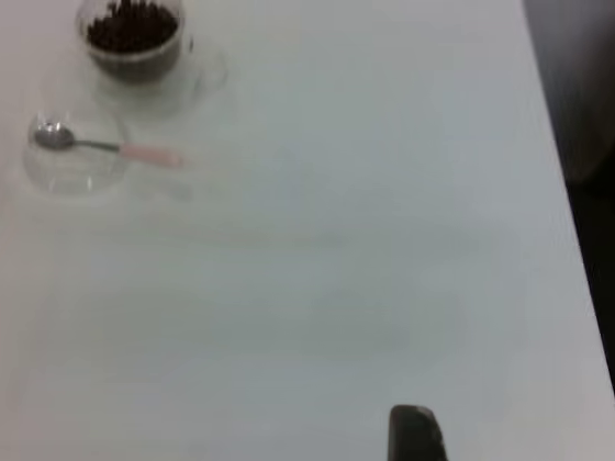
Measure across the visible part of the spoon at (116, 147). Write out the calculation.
Actual size ≈ 12.8 cm
Edges: (33, 131), (183, 161)
Size in the image = sqrt((183 - 33)^2 + (161 - 131)^2) = 153 px
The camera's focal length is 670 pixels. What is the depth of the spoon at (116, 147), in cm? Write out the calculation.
Distance from the camera = focal length * actual size / size in the image = 670 * 12.8 / 153 = 56.1 cm
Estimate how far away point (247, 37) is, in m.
0.625
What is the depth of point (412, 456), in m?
0.103
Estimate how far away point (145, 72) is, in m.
0.550
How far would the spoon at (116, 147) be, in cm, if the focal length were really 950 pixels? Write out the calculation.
Distance from the camera = focal length * actual size / size in the image = 950 * 12.8 / 153 = 79.5 cm
